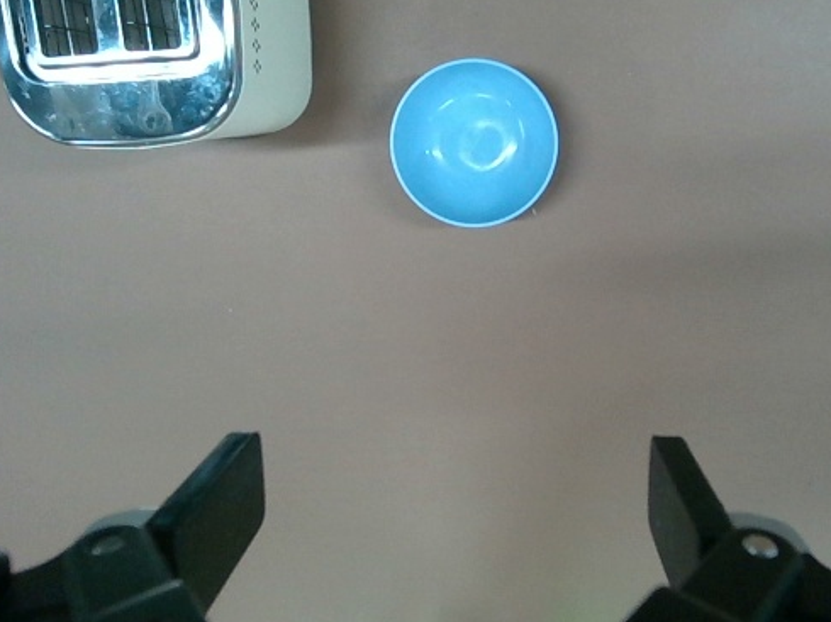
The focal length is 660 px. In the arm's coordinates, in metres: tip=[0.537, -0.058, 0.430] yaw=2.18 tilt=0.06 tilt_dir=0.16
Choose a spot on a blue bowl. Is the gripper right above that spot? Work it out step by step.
Blue bowl: at (475, 136)
Where the gripper would land: (498, 230)
Error right in the image ≈ -0.018 m
Error up in the image ≈ 0.084 m
Image right, in the arm's axes = (cos(yaw), sin(yaw)) = (cos(2.18), sin(2.18)) = (-0.572, 0.820)
Image up, in the arm's axes = (-sin(yaw), cos(yaw)) = (-0.820, -0.572)
Move = error right × image right + error up × image up = -0.018 × (-0.572, 0.820) + 0.084 × (-0.820, -0.572) = (-0.059, -0.063) m
New position = tip + move = (0.537, -0.058) + (-0.059, -0.063) = (0.478, -0.121) m
Length of the move = √((-0.059)² + (-0.063)²) = 0.086 m
Lined up (within 0.02 m)? 0.086 ≥ 0.02, so no
